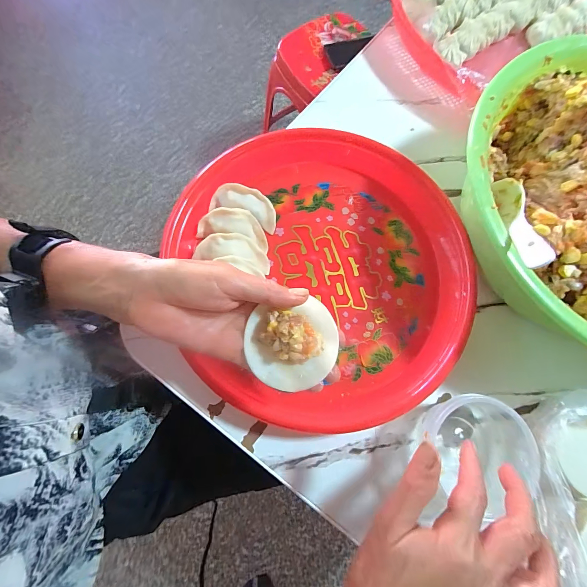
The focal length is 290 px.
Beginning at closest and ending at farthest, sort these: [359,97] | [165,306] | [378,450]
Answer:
1. [165,306]
2. [378,450]
3. [359,97]

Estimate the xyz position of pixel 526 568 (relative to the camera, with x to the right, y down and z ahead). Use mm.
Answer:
(147, 173, 186)

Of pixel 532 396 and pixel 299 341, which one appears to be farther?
pixel 532 396

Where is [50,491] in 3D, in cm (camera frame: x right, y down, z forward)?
(-15.1, 12.3, 18.2)

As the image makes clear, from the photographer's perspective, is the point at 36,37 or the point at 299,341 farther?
the point at 36,37

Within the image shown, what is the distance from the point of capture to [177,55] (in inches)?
47.24

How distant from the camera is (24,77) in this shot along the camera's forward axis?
1.197 m

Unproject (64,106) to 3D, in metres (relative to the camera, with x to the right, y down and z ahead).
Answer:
(-0.894, -0.730, 1.145)

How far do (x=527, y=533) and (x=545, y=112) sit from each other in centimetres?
37.3

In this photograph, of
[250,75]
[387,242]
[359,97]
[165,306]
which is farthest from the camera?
[250,75]

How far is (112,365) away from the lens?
0.313 metres

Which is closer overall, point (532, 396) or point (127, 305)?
point (127, 305)

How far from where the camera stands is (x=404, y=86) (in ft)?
1.324

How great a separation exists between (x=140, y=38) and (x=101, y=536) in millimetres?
1665

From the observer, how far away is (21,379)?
0.635 ft

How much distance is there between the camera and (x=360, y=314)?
32.0cm

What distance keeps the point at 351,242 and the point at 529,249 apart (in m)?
0.164

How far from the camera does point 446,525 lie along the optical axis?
0.628ft

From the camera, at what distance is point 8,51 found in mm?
1203

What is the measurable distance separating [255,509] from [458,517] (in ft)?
2.716

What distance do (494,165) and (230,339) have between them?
33.0 cm

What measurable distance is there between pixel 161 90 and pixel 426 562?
1479 millimetres

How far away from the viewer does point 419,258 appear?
33.8 cm
